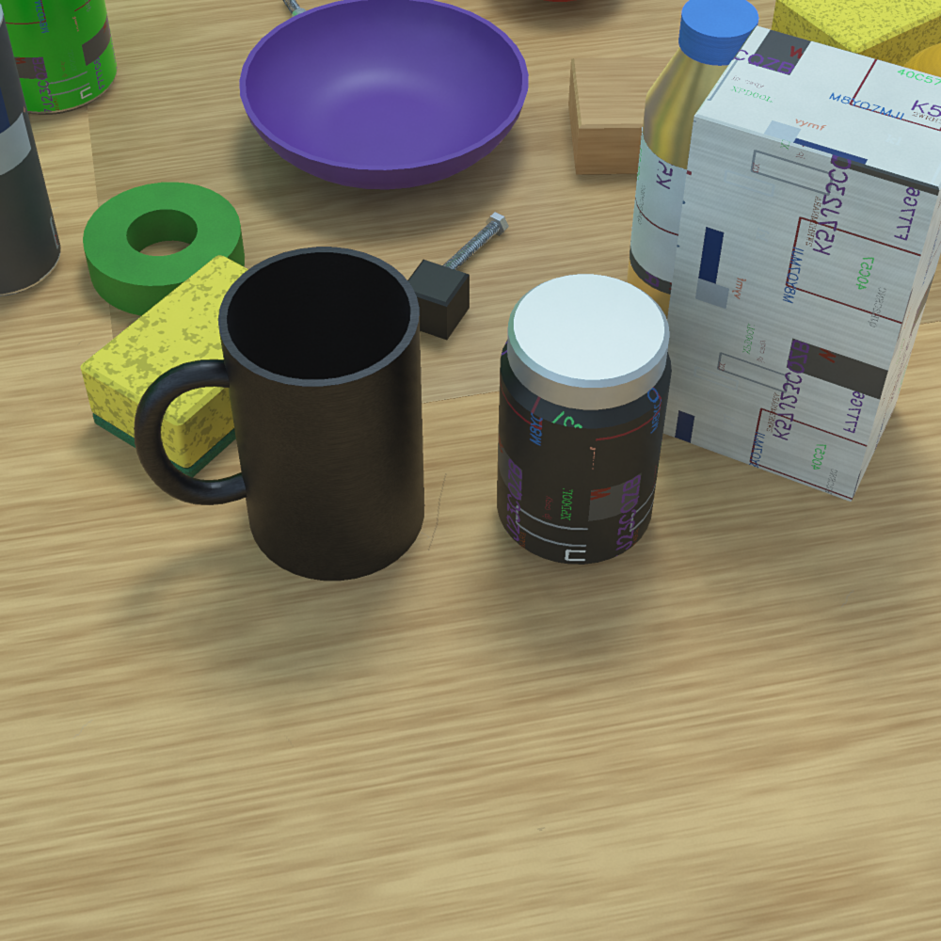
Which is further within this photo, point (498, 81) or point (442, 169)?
point (498, 81)

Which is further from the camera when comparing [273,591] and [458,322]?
[458,322]

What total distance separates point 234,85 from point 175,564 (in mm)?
310

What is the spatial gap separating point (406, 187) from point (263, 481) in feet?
0.71

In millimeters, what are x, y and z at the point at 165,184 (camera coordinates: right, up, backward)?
(-142, 133, -759)

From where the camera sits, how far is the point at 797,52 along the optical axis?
0.59 meters

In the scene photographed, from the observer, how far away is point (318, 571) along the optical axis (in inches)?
24.80

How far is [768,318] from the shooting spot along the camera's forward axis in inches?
24.08

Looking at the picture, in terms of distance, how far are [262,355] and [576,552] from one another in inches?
5.57

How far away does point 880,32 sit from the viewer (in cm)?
81.4

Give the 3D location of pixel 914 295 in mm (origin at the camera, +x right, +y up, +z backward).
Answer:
(160, 63, -589)

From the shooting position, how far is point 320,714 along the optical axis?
59.4 centimetres

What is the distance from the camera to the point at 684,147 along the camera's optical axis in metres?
0.66

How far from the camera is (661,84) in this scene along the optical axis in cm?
66.1

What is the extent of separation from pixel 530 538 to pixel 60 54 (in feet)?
1.18

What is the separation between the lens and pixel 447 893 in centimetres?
54.9

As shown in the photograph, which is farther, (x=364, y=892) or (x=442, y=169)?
(x=442, y=169)
